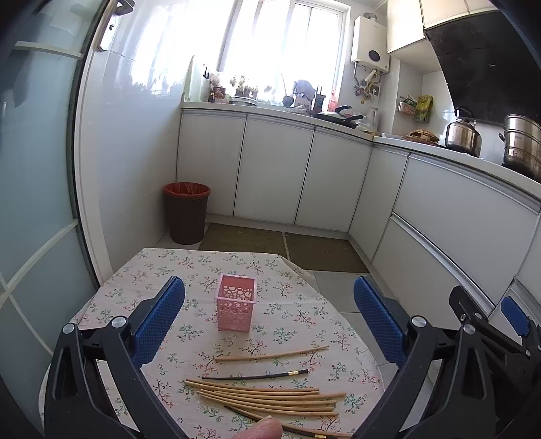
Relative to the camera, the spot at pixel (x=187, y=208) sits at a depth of 3 feet.
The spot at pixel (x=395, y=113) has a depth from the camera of 4 feet.
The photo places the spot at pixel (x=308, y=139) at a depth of 4 feet.
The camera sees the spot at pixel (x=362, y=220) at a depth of 4 feet.
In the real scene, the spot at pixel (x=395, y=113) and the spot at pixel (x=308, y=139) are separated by 3 feet, point to point.
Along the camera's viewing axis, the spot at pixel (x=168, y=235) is 4 feet out.
